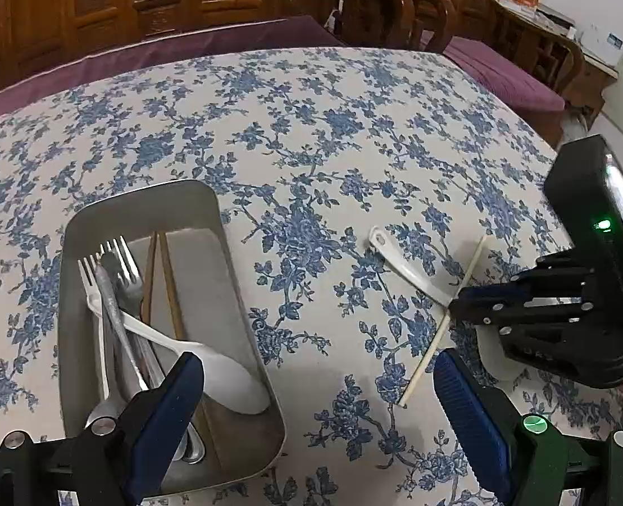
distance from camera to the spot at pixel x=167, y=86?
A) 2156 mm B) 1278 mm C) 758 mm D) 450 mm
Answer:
D) 450 mm
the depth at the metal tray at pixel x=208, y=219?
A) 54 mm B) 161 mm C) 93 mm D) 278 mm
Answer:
D) 278 mm
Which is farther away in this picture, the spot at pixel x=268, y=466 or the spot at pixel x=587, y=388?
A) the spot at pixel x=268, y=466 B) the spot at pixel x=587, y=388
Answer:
B) the spot at pixel x=587, y=388
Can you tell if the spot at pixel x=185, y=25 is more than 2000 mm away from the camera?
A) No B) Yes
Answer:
A) No
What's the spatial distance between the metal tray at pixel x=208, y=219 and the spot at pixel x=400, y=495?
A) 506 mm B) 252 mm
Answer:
B) 252 mm
